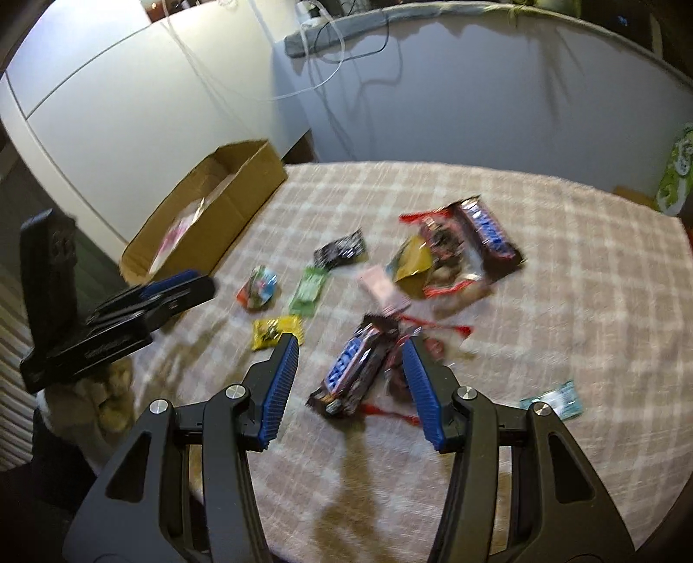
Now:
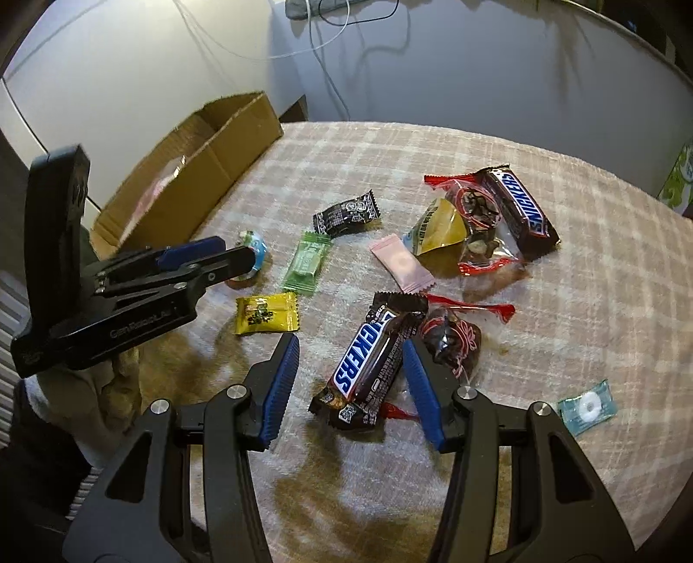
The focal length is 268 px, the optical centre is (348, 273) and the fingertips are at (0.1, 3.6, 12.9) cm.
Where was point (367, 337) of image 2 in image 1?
[352, 349]
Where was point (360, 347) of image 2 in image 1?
[346, 356]
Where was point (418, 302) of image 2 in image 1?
[391, 320]
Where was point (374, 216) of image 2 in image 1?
[361, 252]
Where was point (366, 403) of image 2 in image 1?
[347, 399]
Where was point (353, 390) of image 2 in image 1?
[338, 388]
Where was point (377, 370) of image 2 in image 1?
[357, 374]
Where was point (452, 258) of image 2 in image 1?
[421, 283]
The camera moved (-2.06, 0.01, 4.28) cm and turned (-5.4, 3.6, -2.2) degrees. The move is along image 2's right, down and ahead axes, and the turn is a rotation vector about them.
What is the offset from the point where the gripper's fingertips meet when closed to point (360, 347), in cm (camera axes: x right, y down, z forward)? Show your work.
In image 1: (346, 356)
Lens distortion: small
With the camera's turn undone = (346, 356) rotated by (5.4, -3.6, 2.2) degrees = (327, 329)
Parallax in x = 327 − 360 = -33 px
Pixels from centre = 327 − 348 = -21 px
Depth = (focal length × move right − pixels from centre × move ahead) / parallax = (268 × (-2.06) − (-21) × 4.28) / (-33) = (-552.08 − (-89.88)) / (-33) = -462.2 / (-33) = 14.0 cm
Right of the camera = (x − centre x) × depth / focal length = (360 − 348) × 14.0 / 268 = 0.6 cm
Down from the camera = (y − centre y) × depth / focal length = (347 − 273) × 14.0 / 268 = 3.9 cm
Offset = (right, down, depth) − fingertips = (0.6, 3.9, 14.0) − (0.1, 3.6, 12.9) = (0.5, 0.3, 1.1) cm
If I closed now, would that point be between the fingertips? maybe
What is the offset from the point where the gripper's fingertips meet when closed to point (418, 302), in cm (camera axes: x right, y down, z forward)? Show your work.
In image 1: (391, 320)
Lens distortion: small
With the camera's turn undone = (391, 320) rotated by (5.4, -3.6, 2.2) degrees = (372, 295)
Parallax in x = 372 − 418 = -46 px
Pixels from centre = 372 − 348 = 24 px
Depth = (focal length × move right − pixels from centre × move ahead) / parallax = (268 × (-2.06) − 24 × 4.28) / (-46) = (-552.08 − 102.72) / (-46) = -654.8 / (-46) = 14.2 cm
Right of the camera = (x − centre x) × depth / focal length = (418 − 348) × 14.2 / 268 = 3.7 cm
Down from the camera = (y − centre y) × depth / focal length = (302 − 273) × 14.2 / 268 = 1.5 cm
Offset = (right, down, depth) − fingertips = (3.7, 1.5, 14.2) − (0.1, 3.6, 12.9) = (3.6, -2.1, 1.3) cm
If I closed now, would that point be between the fingertips? no
